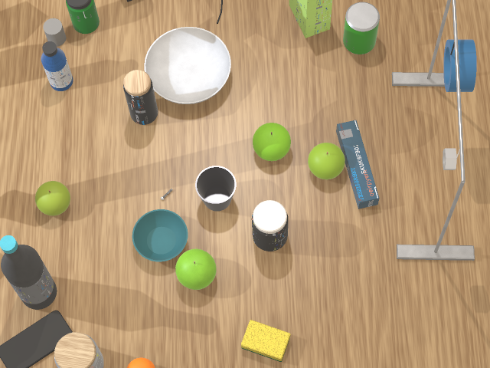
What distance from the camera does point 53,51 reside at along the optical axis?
2.43m

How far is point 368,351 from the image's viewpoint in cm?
232.3

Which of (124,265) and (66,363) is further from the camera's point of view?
(124,265)

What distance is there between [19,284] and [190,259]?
1.131 feet

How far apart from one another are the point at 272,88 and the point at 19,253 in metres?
0.72

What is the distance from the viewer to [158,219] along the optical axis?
242.7 cm

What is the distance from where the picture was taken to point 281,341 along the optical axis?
2307 mm

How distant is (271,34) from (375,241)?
0.54 metres

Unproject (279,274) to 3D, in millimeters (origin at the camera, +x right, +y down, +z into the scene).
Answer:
(72, 187, 2390)

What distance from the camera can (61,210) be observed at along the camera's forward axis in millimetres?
2414

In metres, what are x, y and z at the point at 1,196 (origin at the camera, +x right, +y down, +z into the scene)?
(-0.522, 0.027, 2.471)

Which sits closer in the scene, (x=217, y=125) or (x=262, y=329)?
(x=262, y=329)

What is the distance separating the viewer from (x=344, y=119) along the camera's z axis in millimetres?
2523

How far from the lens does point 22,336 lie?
7.687ft

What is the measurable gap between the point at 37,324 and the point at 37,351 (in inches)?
2.21

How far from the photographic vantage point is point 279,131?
2435 millimetres

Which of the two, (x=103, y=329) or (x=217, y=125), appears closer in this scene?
(x=103, y=329)

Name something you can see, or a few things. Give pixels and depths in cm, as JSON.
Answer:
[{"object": "sponge", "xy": [266, 340], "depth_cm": 230.9}, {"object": "nut", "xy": [449, 159], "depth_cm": 212.1}]
